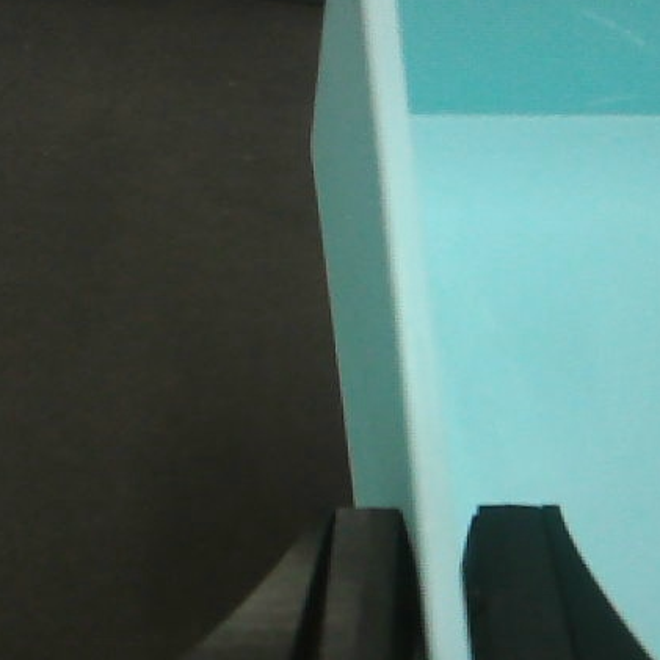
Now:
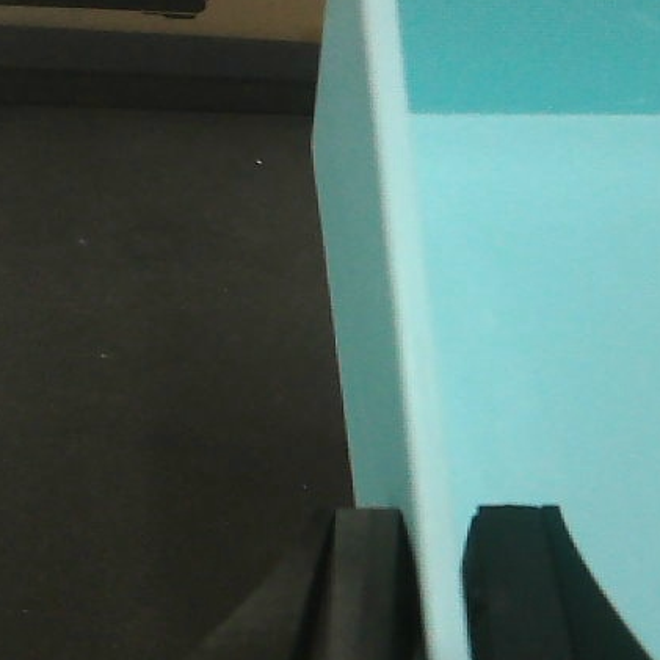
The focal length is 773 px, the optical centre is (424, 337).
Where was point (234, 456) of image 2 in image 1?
[234, 461]
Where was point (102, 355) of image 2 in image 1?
[99, 357]
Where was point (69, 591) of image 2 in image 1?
[63, 601]
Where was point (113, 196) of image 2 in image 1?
[110, 196]
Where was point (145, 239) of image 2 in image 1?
[142, 239]
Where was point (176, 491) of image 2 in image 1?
[174, 497]
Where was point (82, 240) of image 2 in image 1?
[78, 240]
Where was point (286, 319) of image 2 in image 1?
[287, 319]
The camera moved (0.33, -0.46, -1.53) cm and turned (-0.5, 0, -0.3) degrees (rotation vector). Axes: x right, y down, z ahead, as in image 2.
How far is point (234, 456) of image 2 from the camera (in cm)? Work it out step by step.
Same point in image 1: (234, 461)
Lens distortion: small
Corrected for the turn = (234, 461) rotated by (0.5, 0, 0.3) degrees = (234, 453)
Disparity in y = 453 - 456 = -3 px, too small to triangulate
Depth by eye ≈ 53.2 cm
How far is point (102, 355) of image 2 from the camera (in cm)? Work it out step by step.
Same point in image 1: (99, 357)
Lens distortion: small
Corrected for the turn = (99, 357) rotated by (0.5, 0, 0.3) degrees = (99, 349)
Disparity in y = 349 - 355 = -6 px, too small to triangulate
Depth by eye ≈ 57.2 cm
